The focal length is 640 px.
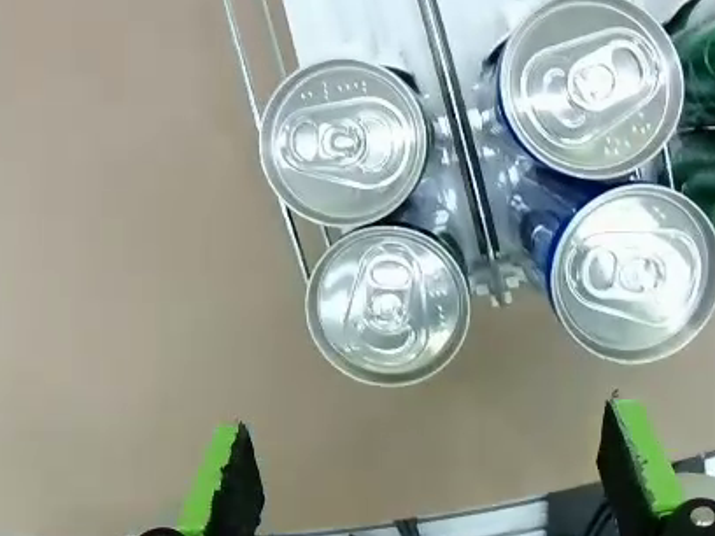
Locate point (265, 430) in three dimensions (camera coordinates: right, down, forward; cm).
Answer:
(-5.3, 9.3, 35.2)

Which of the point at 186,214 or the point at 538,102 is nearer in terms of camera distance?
the point at 538,102

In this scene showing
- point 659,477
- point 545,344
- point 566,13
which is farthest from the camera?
point 545,344

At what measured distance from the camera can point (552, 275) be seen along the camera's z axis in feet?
0.55

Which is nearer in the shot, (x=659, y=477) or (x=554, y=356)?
(x=659, y=477)

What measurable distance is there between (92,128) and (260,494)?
0.26 meters

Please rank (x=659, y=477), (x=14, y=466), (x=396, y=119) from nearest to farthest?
(x=659, y=477)
(x=396, y=119)
(x=14, y=466)

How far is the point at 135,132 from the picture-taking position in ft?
1.07

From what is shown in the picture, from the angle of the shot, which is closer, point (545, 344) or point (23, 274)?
point (545, 344)

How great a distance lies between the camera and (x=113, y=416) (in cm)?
36.8

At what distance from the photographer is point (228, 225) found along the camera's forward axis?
1.081 feet

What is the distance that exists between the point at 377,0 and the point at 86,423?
0.30 m

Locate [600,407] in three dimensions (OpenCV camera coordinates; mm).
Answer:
(130, 76, 319)

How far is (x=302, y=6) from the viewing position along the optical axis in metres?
0.29

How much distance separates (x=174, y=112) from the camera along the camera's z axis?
0.32 metres

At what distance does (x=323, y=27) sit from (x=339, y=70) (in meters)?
0.12

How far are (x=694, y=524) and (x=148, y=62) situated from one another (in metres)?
0.32

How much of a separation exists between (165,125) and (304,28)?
0.299 feet

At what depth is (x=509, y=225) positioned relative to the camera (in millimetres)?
299

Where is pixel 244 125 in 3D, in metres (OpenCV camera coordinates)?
(-0.058, -0.073, 0.317)

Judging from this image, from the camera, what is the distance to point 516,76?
0.16 m

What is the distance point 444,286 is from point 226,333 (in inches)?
7.24

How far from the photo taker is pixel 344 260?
19.6 centimetres
